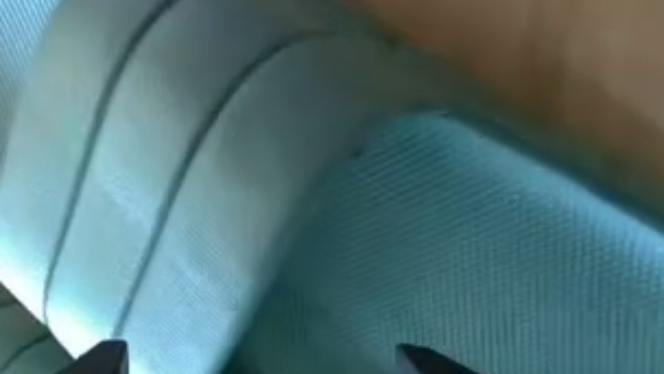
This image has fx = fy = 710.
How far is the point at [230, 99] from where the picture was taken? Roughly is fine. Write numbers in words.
thirteen centimetres
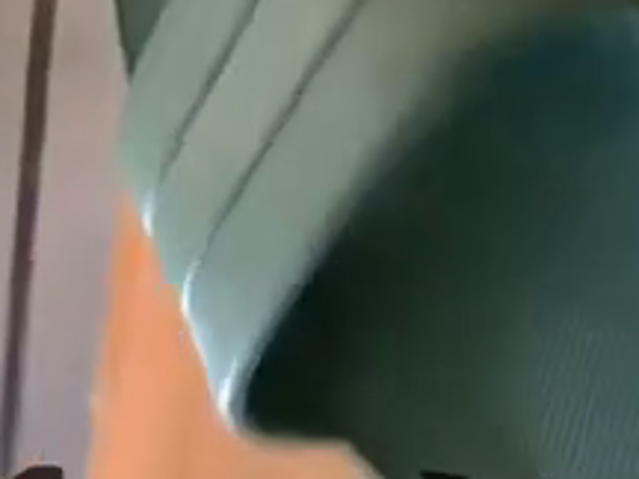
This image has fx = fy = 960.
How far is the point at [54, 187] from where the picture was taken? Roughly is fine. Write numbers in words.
one hundred ninety-six centimetres
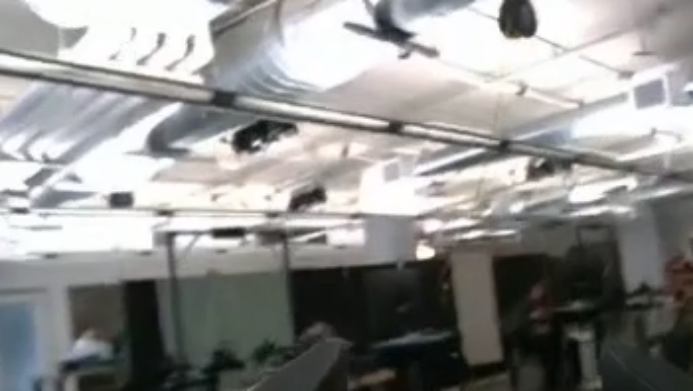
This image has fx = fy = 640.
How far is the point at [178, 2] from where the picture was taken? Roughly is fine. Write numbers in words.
two hundred ninety centimetres
